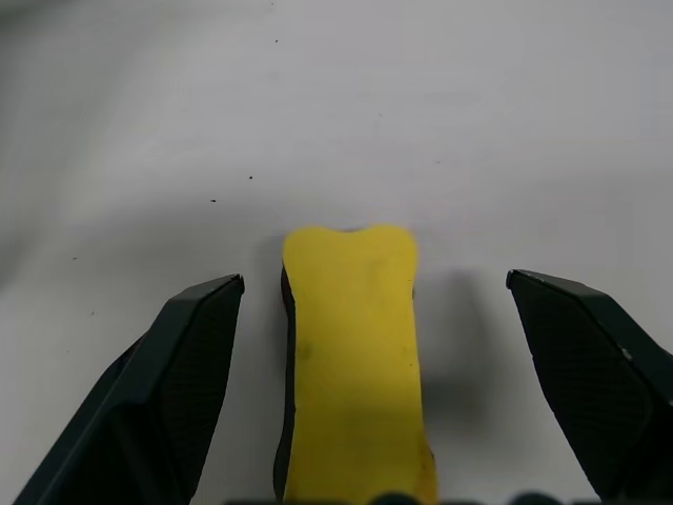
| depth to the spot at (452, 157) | 14.3 cm. |
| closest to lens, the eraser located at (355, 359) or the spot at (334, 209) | The eraser located at (355, 359). |
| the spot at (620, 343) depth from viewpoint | 6.6 cm. |
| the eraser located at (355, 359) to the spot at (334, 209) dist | 5.5 cm. |
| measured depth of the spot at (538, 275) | 9.3 cm. |
